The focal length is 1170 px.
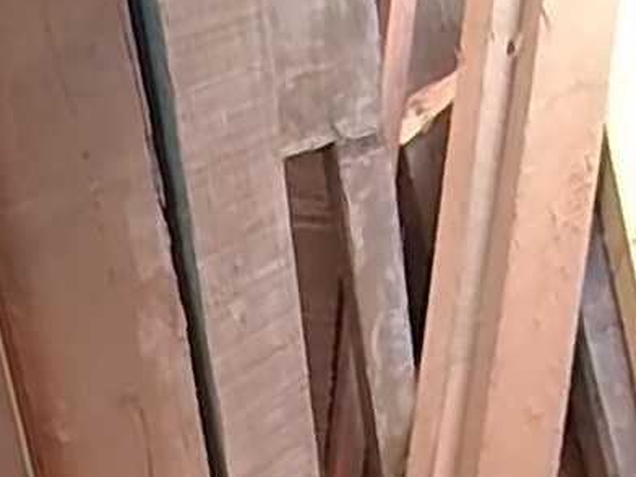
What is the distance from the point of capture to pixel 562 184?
3.884 feet

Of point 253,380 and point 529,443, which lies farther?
point 529,443

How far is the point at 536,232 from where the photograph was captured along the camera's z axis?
115.7 centimetres

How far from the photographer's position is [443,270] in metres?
1.144

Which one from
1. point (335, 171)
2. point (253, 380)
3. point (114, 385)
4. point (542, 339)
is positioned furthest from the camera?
point (542, 339)

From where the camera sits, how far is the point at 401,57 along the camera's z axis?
1134mm

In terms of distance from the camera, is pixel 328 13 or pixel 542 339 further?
pixel 542 339

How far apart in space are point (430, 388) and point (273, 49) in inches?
16.21

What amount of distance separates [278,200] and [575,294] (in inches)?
15.66

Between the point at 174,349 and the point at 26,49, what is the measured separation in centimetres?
24.3

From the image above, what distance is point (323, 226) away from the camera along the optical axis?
1044 mm

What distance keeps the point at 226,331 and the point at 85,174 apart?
6.87 inches

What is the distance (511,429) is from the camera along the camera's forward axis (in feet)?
3.808

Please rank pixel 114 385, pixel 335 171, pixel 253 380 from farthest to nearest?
1. pixel 335 171
2. pixel 253 380
3. pixel 114 385

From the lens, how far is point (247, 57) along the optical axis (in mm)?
866

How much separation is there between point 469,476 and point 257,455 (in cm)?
30.1

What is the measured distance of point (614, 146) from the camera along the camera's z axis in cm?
121.6

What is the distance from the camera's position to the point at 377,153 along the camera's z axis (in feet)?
3.370

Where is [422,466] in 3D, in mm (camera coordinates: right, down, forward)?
(102, 223, 1146)

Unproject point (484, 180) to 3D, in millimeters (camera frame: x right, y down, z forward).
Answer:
(161, -56, 1153)

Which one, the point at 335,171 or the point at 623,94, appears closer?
the point at 335,171

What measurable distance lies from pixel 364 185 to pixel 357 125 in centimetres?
5.7

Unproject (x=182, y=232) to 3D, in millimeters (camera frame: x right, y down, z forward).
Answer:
(-98, -4, 838)
